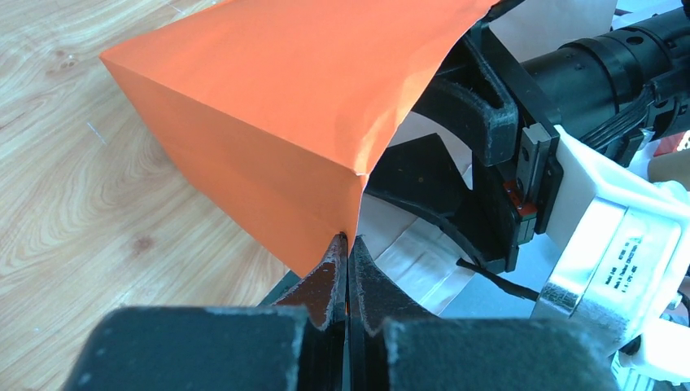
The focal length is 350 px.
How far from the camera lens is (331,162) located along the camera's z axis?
4.68 inches

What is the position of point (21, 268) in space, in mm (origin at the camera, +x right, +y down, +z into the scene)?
(-259, 55, 273)

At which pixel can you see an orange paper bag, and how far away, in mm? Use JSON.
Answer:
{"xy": [268, 106], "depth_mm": 142}

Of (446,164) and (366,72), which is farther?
(446,164)

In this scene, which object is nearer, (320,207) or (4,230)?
(320,207)

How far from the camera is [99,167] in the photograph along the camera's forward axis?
0.302m

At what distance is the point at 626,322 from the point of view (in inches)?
3.93

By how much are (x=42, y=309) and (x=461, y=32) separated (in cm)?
35.4

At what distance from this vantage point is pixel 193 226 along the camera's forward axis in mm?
329

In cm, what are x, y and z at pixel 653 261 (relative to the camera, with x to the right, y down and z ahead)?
(9.0, 1.9, 10.3)

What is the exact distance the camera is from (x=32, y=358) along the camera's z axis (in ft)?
0.888

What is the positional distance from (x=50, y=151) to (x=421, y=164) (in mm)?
302

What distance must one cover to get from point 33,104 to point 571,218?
1.273 ft

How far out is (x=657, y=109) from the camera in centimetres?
15.3

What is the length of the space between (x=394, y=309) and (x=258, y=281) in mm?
298

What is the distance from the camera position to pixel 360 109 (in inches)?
4.87

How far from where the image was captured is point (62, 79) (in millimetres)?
297
